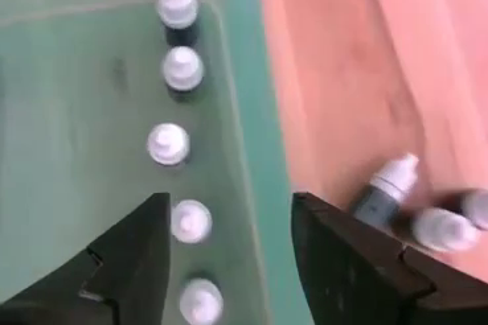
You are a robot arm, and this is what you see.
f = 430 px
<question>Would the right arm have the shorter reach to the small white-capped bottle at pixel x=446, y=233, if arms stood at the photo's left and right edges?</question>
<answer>yes</answer>
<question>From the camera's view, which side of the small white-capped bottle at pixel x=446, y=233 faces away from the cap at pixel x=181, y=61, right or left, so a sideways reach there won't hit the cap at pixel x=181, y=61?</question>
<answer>right</answer>
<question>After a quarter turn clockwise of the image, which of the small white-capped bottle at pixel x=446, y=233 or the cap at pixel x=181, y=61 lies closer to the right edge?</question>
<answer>the cap</answer>
